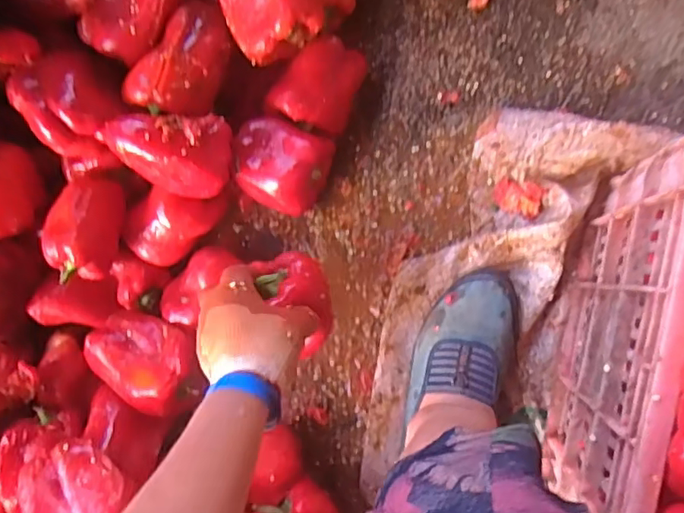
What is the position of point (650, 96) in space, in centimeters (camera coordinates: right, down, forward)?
(32.2, -16.7, 61.5)

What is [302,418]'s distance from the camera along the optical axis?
66.3 cm

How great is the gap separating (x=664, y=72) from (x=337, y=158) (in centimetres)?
35.5

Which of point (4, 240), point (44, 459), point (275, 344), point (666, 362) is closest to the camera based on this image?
point (666, 362)

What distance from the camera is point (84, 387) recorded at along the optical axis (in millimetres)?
687

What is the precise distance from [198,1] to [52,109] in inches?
7.18

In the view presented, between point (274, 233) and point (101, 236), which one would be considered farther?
point (274, 233)

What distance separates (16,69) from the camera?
1.926 ft

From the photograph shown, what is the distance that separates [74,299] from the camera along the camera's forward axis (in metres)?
0.652

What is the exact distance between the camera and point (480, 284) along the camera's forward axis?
60.2cm

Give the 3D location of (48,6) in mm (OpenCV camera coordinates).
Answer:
(-298, -254, 600)

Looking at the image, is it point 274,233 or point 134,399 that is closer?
point 134,399

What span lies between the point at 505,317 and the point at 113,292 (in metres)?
0.427

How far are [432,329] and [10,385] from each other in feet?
1.551

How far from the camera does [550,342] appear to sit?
61.9 cm

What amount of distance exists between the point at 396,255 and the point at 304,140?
162 mm

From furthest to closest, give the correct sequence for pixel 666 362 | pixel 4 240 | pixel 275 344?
pixel 4 240, pixel 275 344, pixel 666 362

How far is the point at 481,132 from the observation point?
2.055ft

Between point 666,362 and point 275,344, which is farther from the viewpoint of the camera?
point 275,344

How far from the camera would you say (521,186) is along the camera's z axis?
24.04 inches

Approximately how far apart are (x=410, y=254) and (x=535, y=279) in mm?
134

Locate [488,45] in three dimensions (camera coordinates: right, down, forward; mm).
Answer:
(159, -230, 640)

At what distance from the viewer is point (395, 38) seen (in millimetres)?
661
